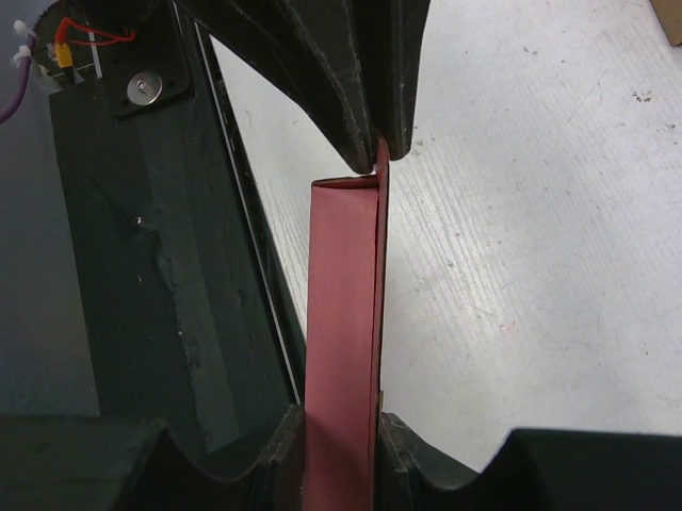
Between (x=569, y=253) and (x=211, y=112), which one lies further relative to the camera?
(x=211, y=112)

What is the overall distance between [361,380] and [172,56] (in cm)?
29.6

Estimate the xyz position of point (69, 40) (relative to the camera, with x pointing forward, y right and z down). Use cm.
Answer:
(32.5, -21.1, -16.7)

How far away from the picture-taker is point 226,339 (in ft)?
0.899

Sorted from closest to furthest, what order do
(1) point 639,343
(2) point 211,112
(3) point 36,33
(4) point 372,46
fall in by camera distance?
1. (4) point 372,46
2. (1) point 639,343
3. (2) point 211,112
4. (3) point 36,33

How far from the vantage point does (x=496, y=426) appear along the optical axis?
0.245 meters

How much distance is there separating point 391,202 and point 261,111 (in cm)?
11.4

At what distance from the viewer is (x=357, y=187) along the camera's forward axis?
0.116 m

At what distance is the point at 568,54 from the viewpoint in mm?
273

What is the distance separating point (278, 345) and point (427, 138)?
16.7cm

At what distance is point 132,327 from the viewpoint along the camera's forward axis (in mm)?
284

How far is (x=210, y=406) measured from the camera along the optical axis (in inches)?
10.57

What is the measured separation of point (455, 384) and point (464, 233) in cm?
9.3

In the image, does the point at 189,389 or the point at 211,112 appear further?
the point at 211,112

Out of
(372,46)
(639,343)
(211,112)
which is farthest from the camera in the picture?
(211,112)

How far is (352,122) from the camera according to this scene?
0.110 m

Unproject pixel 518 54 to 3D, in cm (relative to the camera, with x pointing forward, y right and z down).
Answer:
(27.7, 12.0, -13.3)

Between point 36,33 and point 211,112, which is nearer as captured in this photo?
point 211,112

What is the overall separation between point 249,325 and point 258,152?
0.118 meters

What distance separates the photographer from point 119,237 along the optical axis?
0.296m

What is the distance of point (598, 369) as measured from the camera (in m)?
0.242

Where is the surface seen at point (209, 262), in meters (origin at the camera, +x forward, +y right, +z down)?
(0.284, -0.088, 0.006)

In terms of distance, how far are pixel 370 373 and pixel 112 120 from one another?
0.295 metres
